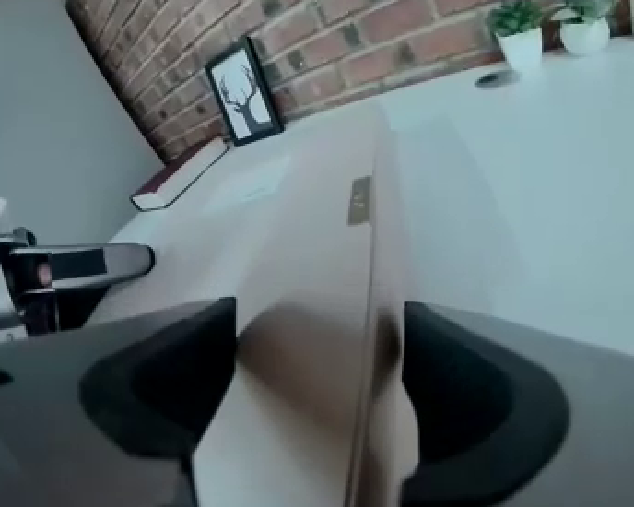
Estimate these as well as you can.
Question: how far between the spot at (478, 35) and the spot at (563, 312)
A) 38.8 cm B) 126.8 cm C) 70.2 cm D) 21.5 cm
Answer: A)

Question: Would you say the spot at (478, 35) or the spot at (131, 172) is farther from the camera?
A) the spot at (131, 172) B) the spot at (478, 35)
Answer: A)

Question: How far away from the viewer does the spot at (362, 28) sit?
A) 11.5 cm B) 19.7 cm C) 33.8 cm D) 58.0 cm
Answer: C)

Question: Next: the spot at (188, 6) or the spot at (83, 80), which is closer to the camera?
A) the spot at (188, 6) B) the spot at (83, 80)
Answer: A)

